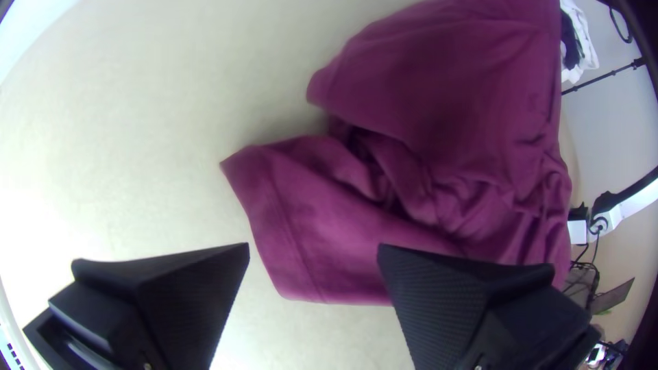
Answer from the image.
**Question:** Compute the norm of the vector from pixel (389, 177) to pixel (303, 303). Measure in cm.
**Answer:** 10.1

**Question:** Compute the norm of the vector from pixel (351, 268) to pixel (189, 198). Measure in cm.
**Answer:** 10.9

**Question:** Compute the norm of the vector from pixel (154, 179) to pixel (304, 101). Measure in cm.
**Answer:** 11.9

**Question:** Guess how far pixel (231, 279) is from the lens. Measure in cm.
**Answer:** 9.2

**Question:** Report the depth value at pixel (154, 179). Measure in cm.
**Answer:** 13.3

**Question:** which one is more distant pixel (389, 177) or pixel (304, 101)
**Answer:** pixel (304, 101)

